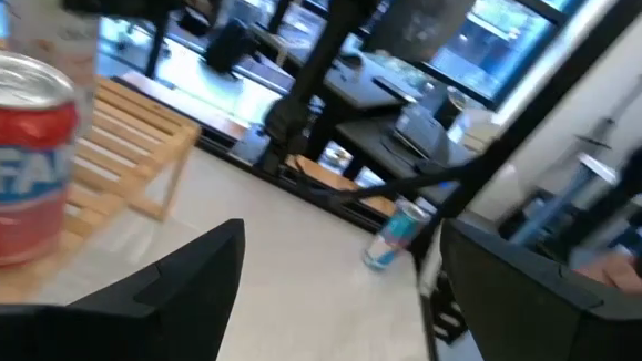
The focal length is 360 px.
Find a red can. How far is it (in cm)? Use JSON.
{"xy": [12, 106], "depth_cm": 16.9}
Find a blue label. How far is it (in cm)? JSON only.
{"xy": [20, 173], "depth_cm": 18.5}
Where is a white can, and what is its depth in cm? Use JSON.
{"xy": [52, 35], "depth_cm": 22.8}
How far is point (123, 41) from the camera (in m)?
2.87
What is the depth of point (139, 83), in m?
0.80
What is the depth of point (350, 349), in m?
0.51
